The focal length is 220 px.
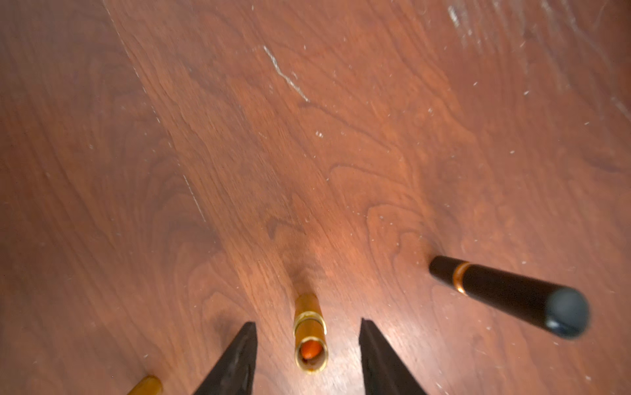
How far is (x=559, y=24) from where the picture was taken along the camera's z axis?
0.181 metres

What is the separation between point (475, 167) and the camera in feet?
0.575

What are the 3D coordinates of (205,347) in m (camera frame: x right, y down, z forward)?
(-0.078, 0.099, 0.163)

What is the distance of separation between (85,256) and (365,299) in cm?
21.1

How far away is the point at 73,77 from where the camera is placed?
16.9cm

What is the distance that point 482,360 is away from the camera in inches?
6.73

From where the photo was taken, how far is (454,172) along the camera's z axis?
0.572ft

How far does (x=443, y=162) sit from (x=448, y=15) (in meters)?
0.111

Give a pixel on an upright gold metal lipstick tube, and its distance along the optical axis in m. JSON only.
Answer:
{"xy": [309, 336], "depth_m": 0.112}

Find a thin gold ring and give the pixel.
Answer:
(459,276)

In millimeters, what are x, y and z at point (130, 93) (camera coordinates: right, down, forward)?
(-138, -79, 169)

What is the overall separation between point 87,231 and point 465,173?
0.292 metres

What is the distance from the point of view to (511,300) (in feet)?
0.355

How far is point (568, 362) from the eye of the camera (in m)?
0.174

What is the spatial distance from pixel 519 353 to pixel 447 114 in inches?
7.22

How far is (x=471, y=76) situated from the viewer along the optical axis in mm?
177
